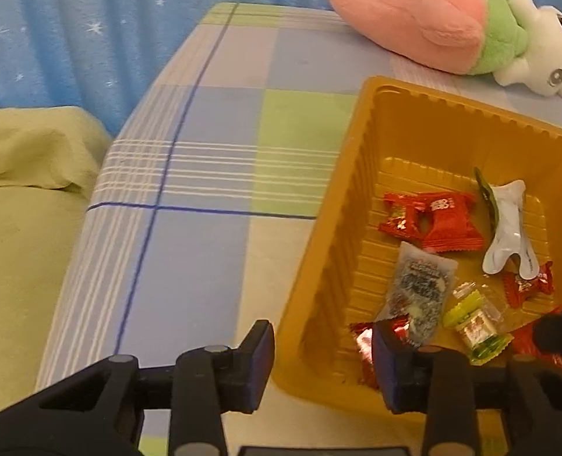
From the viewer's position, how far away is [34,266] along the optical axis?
68.9cm

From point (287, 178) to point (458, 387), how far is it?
0.954 feet

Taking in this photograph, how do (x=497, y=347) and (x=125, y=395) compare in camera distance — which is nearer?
(x=125, y=395)

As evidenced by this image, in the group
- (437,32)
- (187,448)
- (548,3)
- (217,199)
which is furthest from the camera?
(548,3)

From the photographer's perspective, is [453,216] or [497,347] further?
[453,216]

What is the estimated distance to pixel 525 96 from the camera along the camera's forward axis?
0.475 meters

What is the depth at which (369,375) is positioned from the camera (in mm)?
248

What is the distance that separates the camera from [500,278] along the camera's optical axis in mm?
294

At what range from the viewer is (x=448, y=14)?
0.402 meters

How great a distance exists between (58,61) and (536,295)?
92.8cm

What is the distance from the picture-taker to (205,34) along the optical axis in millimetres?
540

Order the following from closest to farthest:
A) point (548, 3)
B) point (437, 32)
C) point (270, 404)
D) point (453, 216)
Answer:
point (270, 404), point (453, 216), point (437, 32), point (548, 3)

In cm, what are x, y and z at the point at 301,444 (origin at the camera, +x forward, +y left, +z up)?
(22.5, -0.9, -12.2)

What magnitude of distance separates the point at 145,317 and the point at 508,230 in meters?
0.265

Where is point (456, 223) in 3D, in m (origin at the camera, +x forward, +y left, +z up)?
(0.295, -0.126, 0.003)

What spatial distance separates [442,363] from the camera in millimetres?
91

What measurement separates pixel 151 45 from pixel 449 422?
824mm

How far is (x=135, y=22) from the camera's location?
71.3 cm

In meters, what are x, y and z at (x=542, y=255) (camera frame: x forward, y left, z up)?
(0.310, -0.213, -0.023)

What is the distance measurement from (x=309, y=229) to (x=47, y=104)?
84.1 cm

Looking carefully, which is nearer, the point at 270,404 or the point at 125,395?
the point at 125,395

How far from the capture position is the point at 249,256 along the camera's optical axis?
0.309 metres

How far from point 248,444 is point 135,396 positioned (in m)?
0.161
